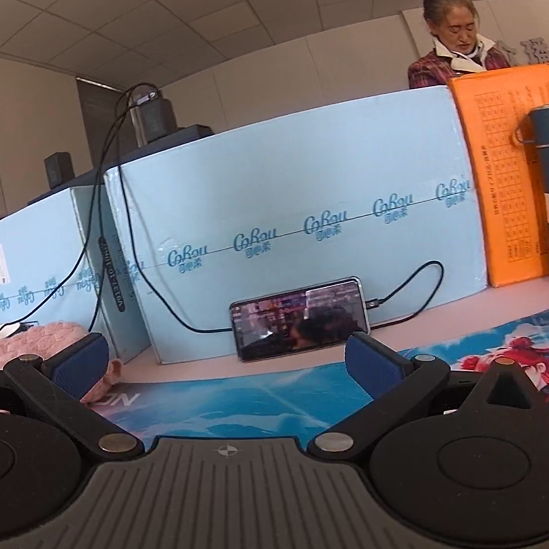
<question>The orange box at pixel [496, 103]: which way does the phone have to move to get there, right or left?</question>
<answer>right</answer>
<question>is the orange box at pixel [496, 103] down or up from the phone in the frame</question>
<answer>up</answer>
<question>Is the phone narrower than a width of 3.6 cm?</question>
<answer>nope</answer>
